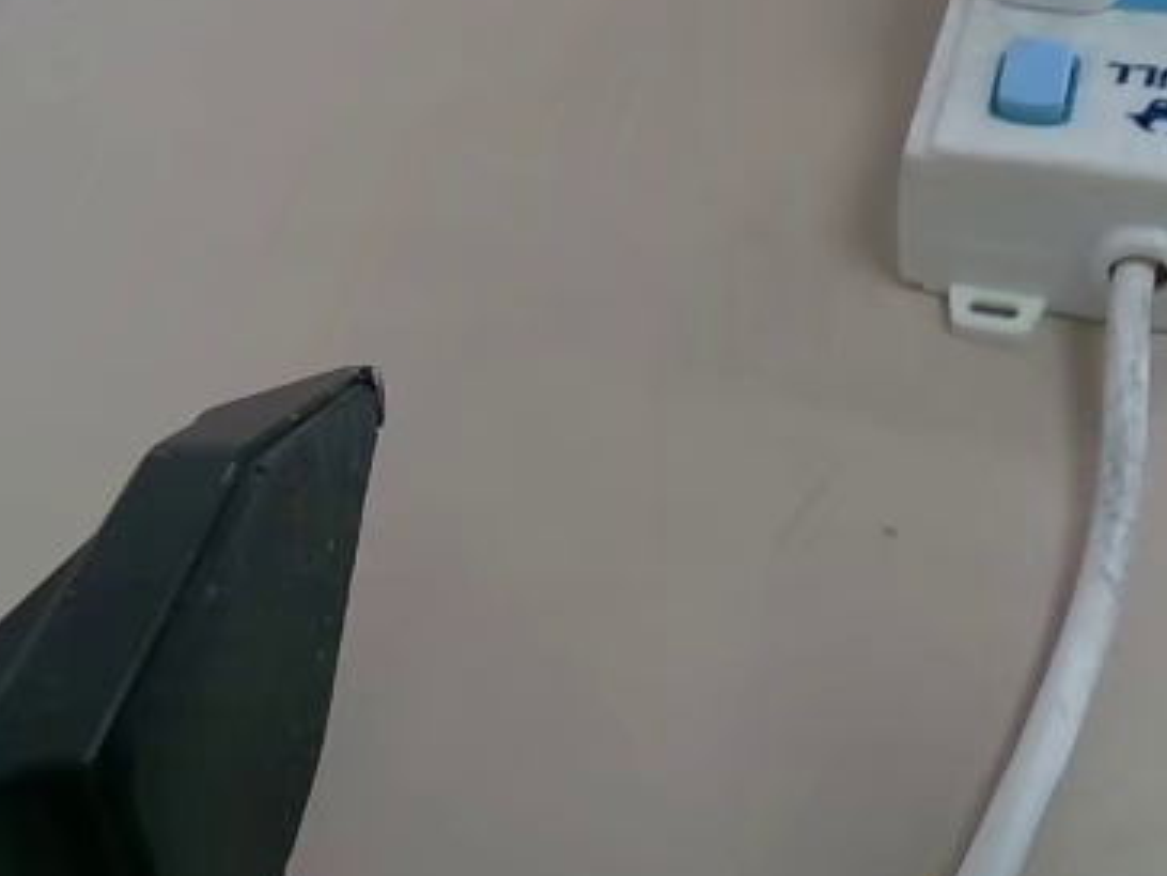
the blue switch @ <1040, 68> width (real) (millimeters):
12
